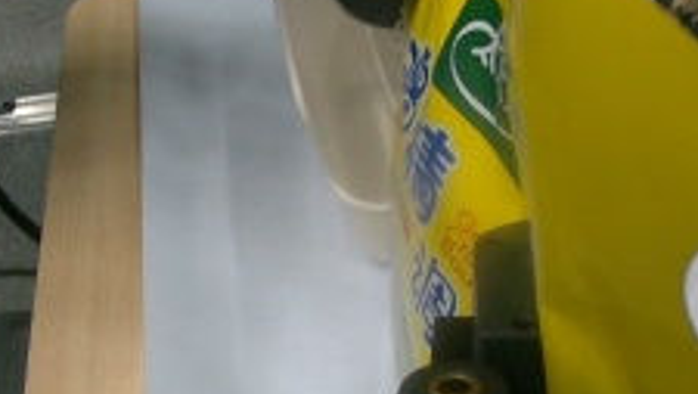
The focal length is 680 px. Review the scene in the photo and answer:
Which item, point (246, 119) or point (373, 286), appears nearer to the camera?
point (373, 286)

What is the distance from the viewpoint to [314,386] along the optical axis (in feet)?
0.875

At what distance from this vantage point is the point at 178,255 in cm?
32.0

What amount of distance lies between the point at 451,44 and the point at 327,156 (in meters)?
0.143

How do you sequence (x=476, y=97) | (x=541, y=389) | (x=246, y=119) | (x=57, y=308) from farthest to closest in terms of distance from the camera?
(x=246, y=119)
(x=57, y=308)
(x=476, y=97)
(x=541, y=389)

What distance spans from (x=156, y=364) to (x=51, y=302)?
0.079 meters

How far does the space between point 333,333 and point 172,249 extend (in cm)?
9.1

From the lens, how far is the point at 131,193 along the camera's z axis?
37.1 cm

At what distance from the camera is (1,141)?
1.381 meters

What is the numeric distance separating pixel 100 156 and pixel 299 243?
5.60 inches

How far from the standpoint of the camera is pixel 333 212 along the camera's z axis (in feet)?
1.058

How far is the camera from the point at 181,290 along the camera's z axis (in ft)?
1.011

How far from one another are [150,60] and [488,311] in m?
0.367

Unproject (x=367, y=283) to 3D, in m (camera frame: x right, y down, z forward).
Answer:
(0.009, 0.038, 0.293)

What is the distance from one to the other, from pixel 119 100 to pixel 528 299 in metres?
0.377

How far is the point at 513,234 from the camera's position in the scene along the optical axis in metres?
0.102

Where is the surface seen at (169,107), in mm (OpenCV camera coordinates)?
(-94, -47, 387)

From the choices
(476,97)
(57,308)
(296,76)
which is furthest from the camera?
(57,308)

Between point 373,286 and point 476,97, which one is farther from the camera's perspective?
point 373,286

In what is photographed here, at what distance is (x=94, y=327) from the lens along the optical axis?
322 mm

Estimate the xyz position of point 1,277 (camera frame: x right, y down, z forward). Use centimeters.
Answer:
(-54.9, 13.3, 118.0)

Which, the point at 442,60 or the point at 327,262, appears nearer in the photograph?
the point at 442,60

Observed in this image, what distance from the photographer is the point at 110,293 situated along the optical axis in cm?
33.3
